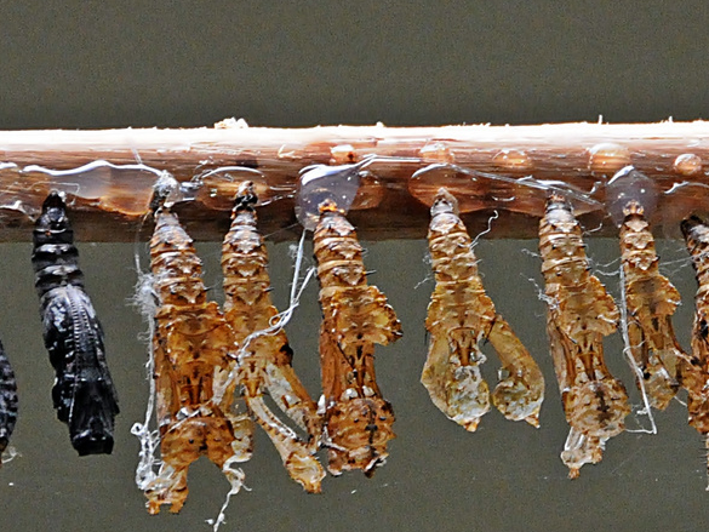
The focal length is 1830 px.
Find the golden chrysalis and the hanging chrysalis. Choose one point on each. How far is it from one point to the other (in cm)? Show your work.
Golden chrysalis: pixel (579, 338), depth ≈ 17.9 cm
Hanging chrysalis: pixel (267, 348), depth ≈ 17.5 cm
Gap in the image plane ≈ 3.0 cm
Depth gap = 17.9 - 17.5 = 0.4 cm
Straight-line distance = sqrt(gap in the image plane^2 + depth gap^2) = sqrt(3.0^2 + 0.4^2) = 3.0 cm
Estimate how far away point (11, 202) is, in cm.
17.7
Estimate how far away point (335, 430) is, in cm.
17.4
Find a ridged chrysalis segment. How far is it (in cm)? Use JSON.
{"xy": [183, 373], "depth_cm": 17.4}
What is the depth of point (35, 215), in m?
0.18
